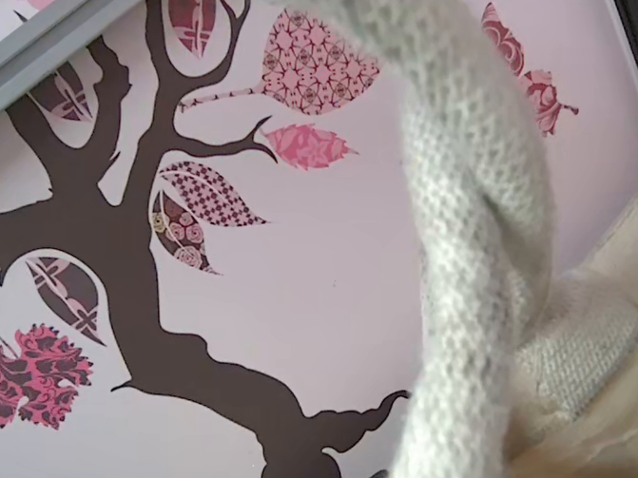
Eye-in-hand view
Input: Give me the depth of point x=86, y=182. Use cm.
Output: around 52.6 centimetres
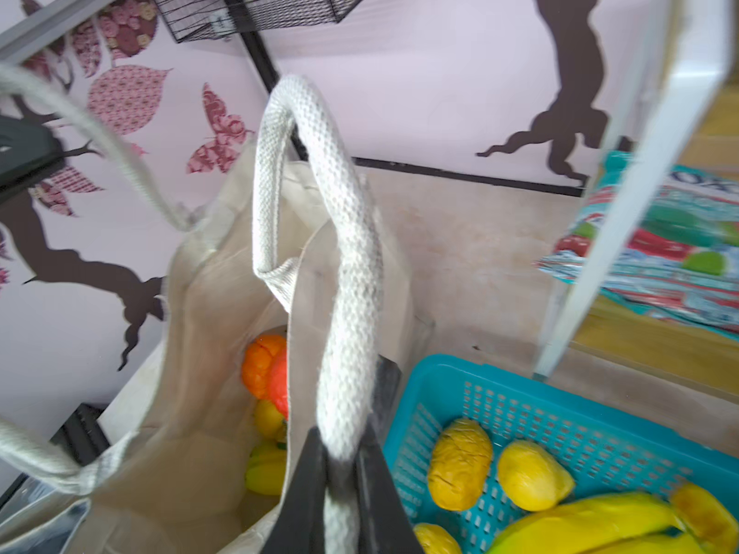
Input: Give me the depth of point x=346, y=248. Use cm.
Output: around 9.0 centimetres
